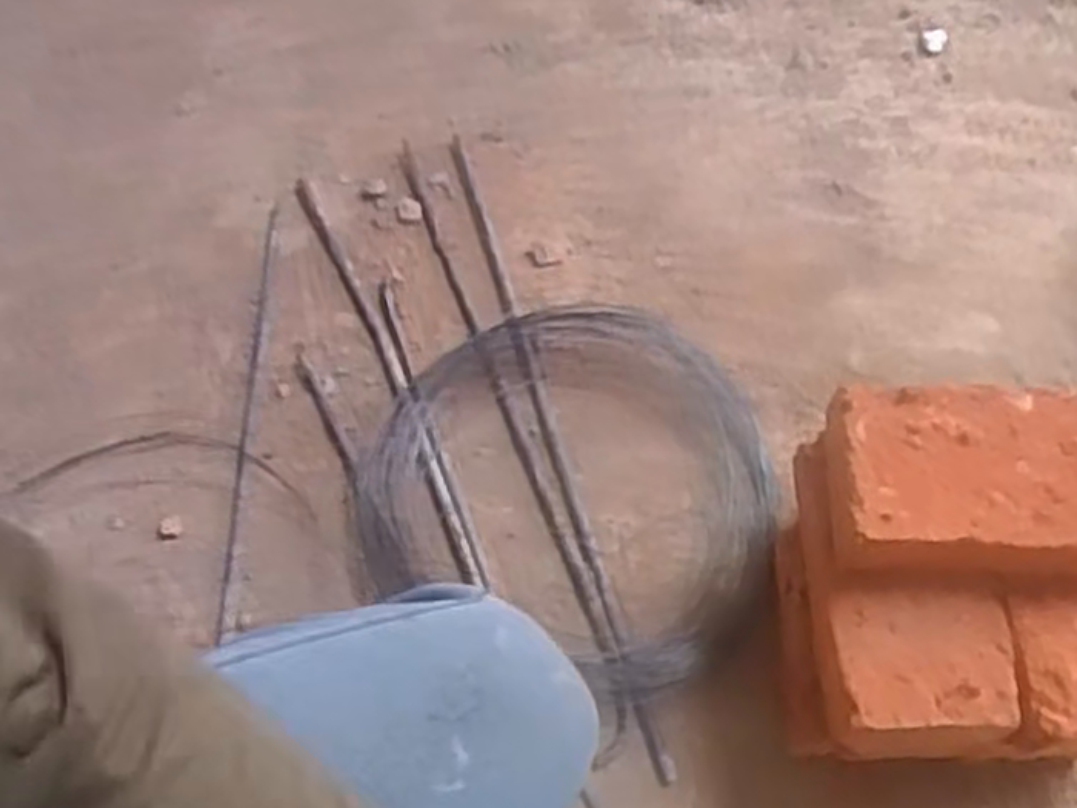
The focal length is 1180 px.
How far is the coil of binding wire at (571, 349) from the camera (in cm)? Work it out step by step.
Edges: (352, 504), (778, 504)
Physical size ≈ 30.8 cm
Size in pixels = 778 − 352 = 426 px
Depth = focal length × physical size ÷ size in pixels = 1180 × 30.8 ÷ 426 = 85.3 cm
